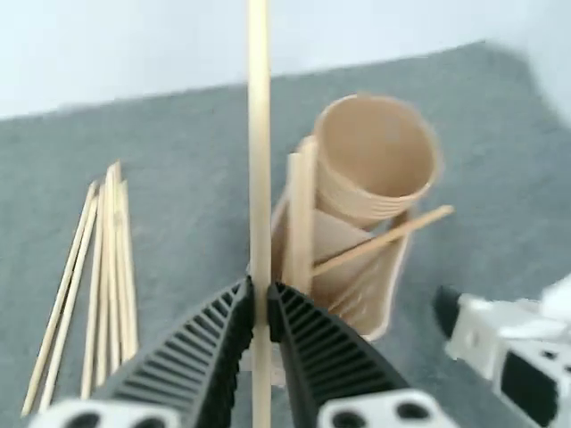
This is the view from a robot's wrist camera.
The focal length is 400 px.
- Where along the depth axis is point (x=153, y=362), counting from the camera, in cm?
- roughly 8.8 centimeters
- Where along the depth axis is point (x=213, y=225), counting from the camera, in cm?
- roughly 38.7 centimeters
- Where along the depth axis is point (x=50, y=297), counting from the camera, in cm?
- roughly 32.6 centimeters
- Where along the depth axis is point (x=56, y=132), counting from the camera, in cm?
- roughly 40.5 centimeters
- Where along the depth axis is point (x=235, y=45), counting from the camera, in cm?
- roughly 44.7 centimeters
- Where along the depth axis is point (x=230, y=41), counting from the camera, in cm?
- roughly 44.0 centimeters
